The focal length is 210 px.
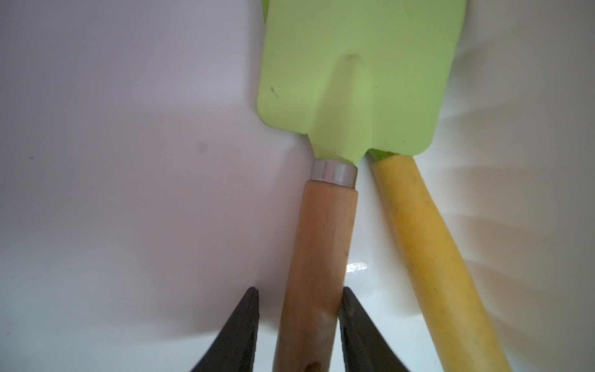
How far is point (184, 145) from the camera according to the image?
0.280 ft

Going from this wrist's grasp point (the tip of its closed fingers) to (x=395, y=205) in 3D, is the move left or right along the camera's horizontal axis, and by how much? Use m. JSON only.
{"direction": "right", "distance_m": 0.040}

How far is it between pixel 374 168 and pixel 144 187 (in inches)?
3.84

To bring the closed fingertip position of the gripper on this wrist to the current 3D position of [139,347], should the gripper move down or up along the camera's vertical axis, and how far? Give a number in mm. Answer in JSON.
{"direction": "down", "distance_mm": 20}

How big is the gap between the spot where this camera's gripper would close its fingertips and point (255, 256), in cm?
2.7

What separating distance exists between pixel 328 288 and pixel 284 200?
3.8 cm

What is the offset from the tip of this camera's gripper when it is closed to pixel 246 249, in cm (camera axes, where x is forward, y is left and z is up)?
(0.0, 2.4, 2.2)

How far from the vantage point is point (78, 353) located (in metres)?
0.091

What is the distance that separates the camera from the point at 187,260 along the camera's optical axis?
0.092m

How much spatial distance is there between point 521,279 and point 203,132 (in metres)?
0.139

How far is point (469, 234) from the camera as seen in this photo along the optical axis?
96mm

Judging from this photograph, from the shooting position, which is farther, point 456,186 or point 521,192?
point 456,186

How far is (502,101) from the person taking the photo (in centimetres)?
7.4

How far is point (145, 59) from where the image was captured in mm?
79

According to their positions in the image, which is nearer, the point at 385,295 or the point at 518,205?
the point at 518,205

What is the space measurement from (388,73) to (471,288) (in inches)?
3.28

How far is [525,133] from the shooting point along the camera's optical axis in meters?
0.070

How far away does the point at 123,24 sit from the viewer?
0.077 meters

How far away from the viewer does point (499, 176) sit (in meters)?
0.080

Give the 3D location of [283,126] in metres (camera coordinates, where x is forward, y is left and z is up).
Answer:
(0.084, 0.006, 0.021)

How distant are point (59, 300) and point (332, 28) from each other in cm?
15.1

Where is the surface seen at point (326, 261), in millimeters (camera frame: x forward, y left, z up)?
(75, -10, -26)

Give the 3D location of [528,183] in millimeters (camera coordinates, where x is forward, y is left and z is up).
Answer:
(72, -81, 0)

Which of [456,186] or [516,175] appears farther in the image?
[456,186]

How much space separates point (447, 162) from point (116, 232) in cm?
14.8
